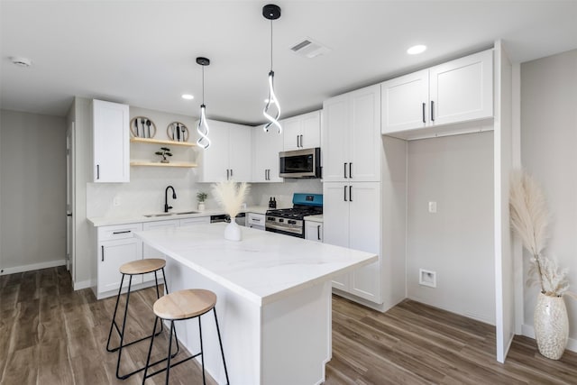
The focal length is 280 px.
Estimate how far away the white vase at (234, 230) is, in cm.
231.1
